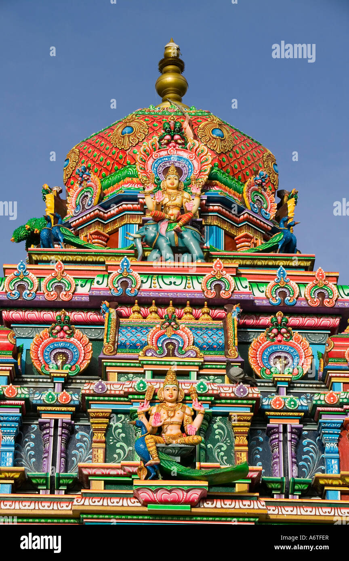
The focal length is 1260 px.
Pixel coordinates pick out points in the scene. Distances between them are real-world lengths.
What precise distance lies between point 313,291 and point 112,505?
9.32 metres

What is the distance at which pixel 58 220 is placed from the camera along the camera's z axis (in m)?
36.2

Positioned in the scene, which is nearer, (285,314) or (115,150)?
(285,314)

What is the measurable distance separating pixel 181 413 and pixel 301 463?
10.1ft

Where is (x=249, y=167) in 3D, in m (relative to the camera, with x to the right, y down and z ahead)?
(2.39, -3.59, 40.09)

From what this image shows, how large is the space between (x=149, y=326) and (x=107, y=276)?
2991mm

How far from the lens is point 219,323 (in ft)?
93.9

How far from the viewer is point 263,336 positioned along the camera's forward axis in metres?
28.0

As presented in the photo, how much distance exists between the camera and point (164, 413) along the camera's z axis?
2447 centimetres

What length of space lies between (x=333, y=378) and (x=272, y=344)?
5.55 ft

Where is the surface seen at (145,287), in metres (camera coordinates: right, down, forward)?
(-0.70, 0.18, 29.98)

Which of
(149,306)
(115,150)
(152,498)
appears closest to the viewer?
(152,498)

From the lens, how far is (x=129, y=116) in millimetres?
41344

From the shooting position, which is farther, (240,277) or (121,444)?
(240,277)

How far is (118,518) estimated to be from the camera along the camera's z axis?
74.6ft

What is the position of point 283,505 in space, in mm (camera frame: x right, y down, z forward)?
(2031, 4187, 23469)

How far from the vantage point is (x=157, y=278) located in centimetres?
3030

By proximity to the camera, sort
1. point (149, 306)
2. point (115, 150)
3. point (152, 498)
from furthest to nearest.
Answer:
point (115, 150) → point (149, 306) → point (152, 498)

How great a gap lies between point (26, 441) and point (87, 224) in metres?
13.0

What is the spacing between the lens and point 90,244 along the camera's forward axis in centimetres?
3612

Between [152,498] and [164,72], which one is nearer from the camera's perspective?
[152,498]

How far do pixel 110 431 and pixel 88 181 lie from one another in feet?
49.8

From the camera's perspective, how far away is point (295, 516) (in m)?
23.1
